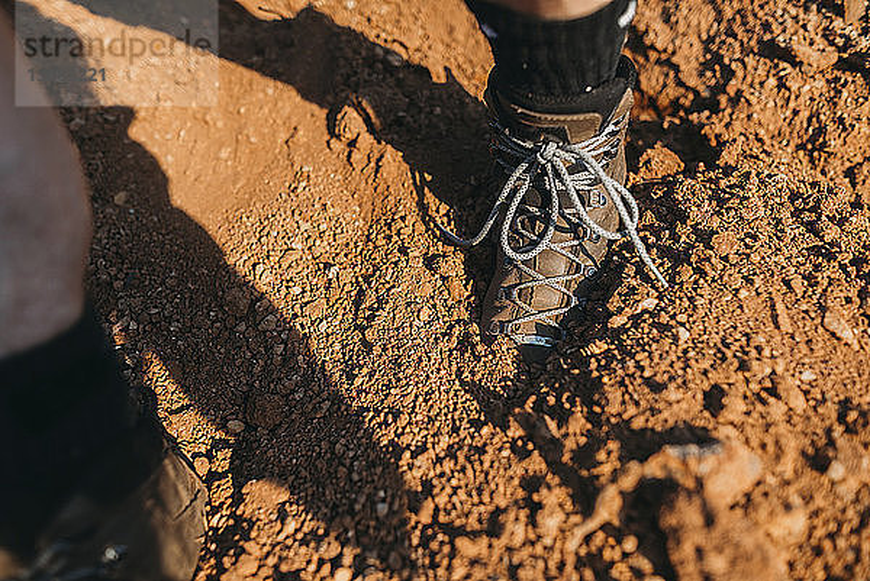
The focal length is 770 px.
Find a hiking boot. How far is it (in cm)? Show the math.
Pixel: (554, 210)
Edges: (522, 352), (624, 57)
Span in the image = sqrt((624 - 522)^2 + (352 - 57)^2) = 312 px
True span ≈ 25.0 cm
Distance from the camera = focal length * true span / span in the image = 770 * 25.0 / 312 = 61.7 cm
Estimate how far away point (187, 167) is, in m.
0.798
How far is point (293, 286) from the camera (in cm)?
69.0
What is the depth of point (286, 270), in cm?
70.1
